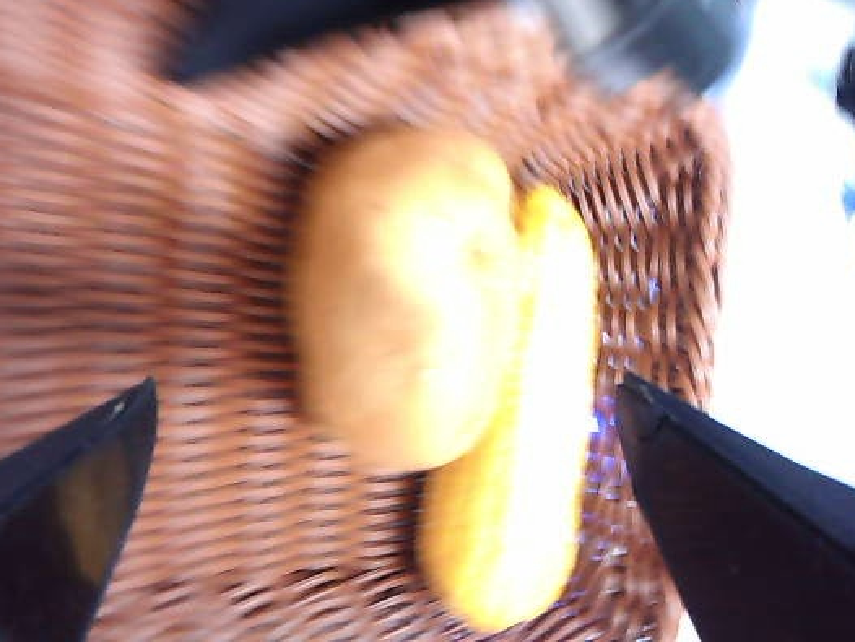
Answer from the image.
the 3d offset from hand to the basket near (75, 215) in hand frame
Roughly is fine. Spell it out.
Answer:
left eight centimetres, up one centimetre, forward seven centimetres
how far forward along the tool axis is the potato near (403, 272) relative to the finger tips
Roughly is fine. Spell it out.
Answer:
six centimetres
